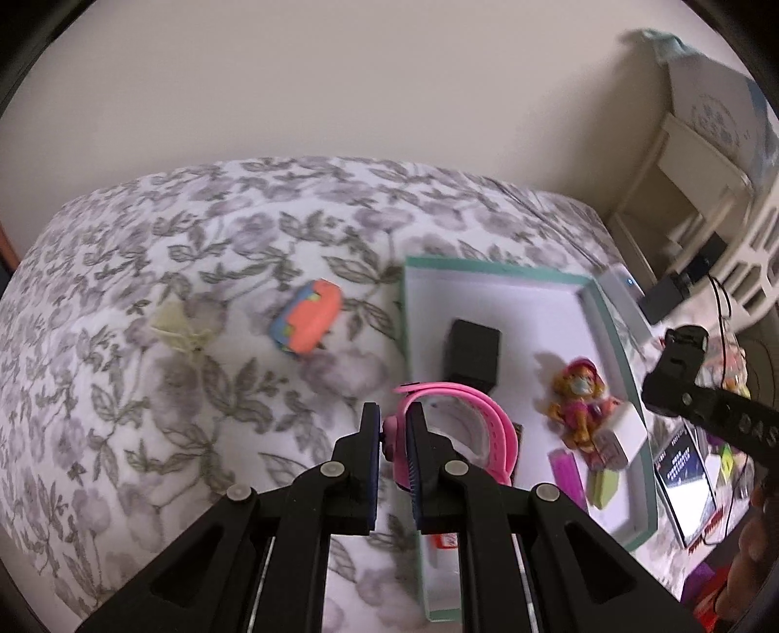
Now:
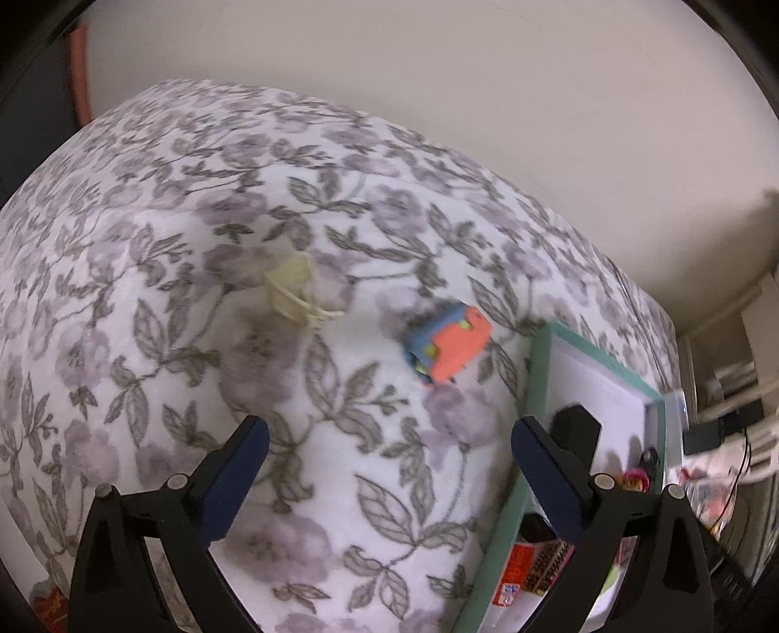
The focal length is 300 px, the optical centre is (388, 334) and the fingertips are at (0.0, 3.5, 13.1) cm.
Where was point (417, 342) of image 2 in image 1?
[275, 328]
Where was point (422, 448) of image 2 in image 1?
[309, 413]
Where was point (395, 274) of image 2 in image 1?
[256, 284]
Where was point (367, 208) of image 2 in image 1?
[228, 242]
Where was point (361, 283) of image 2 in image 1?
[231, 303]
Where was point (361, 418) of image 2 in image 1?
[252, 405]
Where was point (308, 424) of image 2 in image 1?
[215, 424]
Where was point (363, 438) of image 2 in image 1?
[257, 421]
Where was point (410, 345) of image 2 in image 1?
[272, 333]
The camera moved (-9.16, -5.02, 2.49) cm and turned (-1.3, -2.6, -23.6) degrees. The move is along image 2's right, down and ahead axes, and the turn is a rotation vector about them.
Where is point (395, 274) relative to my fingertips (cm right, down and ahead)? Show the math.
In image 1: (256, 284)
Lens distortion: too large to triangulate
Depth by eye ≈ 25.1 cm
Right of the camera = (x − centre x) × depth / focal length = (395 − 388) × 25.1 / 300 = 0.6 cm
Down from the camera = (y − centre y) × depth / focal length = (274 − 334) × 25.1 / 300 = -5.0 cm
Offset = (right, down, depth) − fingertips = (0.6, -5.0, 25.1) − (0.0, 3.5, 13.1) = (0.6, -8.5, 12.0) cm
Between the fingers? no
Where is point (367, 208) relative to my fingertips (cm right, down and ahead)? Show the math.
In image 1: (228, 242)
Lens distortion: too large to triangulate
Depth by eye ≈ 27.8 cm
Right of the camera ≈ -2.0 cm
Down from the camera ≈ -12.5 cm
Offset = (right, down, depth) − fingertips = (-2.0, -12.5, 27.8) − (0.0, 3.5, 13.1) = (-2.0, -16.0, 14.7) cm
Between the fingers? no
